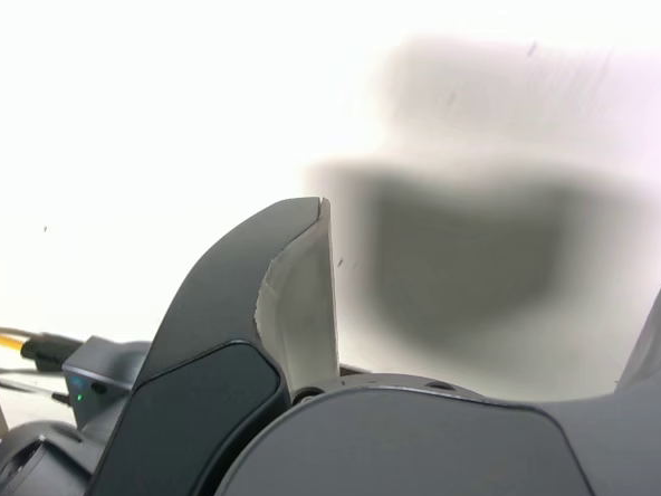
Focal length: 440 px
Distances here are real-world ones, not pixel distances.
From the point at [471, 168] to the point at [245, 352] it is 0.152 m.
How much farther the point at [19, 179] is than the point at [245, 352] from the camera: 0.176 m.
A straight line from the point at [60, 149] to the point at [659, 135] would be 0.282 m long.
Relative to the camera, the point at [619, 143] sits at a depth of 0.175 m.
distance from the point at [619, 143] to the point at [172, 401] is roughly 0.189 m
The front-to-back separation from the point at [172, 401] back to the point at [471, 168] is 0.126 m.
